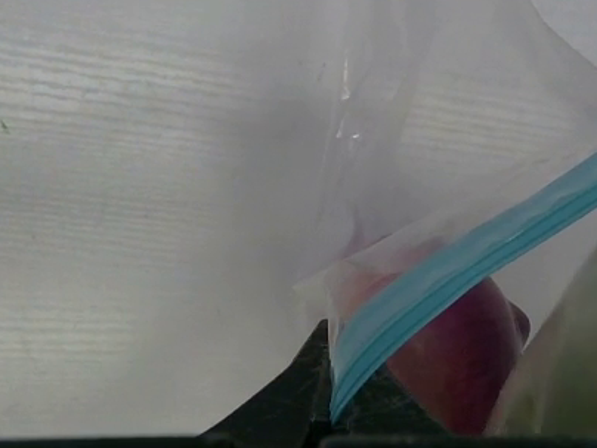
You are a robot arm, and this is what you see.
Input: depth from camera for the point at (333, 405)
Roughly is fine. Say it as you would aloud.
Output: nine centimetres
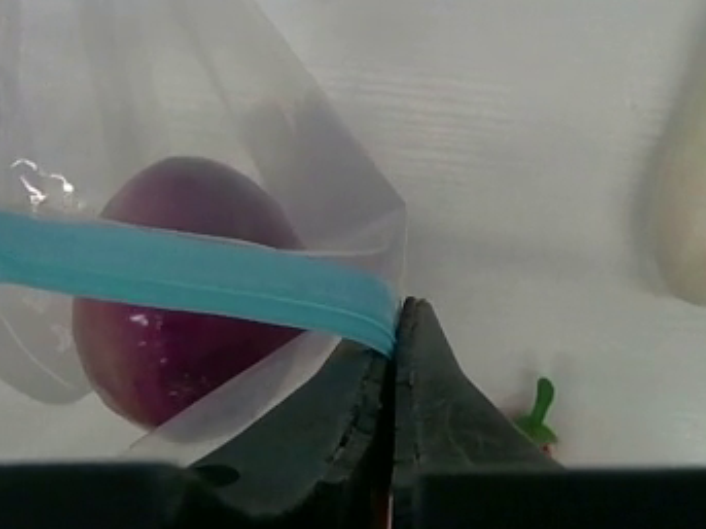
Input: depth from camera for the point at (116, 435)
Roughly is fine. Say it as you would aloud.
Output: thirty-five centimetres
